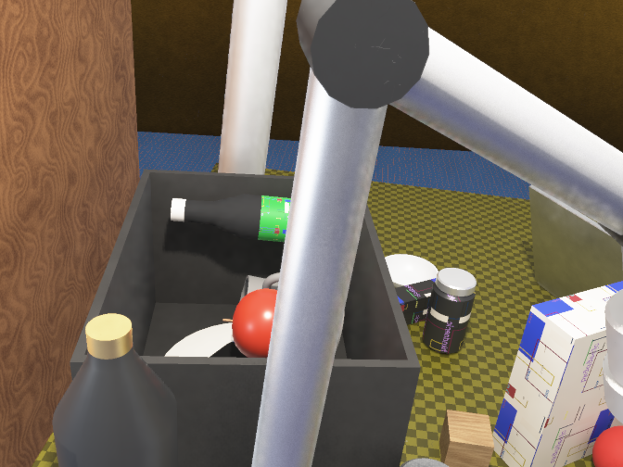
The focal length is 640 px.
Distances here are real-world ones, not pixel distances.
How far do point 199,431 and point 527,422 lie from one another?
371 millimetres

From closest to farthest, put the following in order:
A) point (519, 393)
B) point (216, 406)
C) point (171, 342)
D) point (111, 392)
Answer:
point (111, 392) < point (216, 406) < point (519, 393) < point (171, 342)

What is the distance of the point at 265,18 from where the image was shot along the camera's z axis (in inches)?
35.38

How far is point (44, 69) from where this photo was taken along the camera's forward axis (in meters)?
1.006

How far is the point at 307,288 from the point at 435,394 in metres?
0.575

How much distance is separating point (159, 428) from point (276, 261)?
1.691ft

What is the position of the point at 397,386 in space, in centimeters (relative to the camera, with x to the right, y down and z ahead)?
(7.7, 13.8, 57.7)

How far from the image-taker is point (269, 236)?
85.4 centimetres

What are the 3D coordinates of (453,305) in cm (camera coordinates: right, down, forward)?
(19.7, 9.9, 88.8)

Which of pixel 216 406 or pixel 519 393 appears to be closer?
pixel 216 406

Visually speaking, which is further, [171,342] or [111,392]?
[171,342]

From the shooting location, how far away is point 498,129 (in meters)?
0.314

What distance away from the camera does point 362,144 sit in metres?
0.306

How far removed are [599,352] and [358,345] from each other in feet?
0.934

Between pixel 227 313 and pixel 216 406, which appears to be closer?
pixel 216 406

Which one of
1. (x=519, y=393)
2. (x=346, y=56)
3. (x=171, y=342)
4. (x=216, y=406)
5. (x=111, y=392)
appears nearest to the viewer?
(x=346, y=56)

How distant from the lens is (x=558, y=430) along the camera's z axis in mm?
717

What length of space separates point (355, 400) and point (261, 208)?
336 mm

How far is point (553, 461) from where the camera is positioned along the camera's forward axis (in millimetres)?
750

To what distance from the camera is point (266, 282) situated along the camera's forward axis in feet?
2.363

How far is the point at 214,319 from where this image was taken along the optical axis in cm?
95.9

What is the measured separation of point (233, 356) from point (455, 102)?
0.585 meters

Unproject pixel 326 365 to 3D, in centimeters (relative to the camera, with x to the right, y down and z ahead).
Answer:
(0.9, 7.7, 37.5)
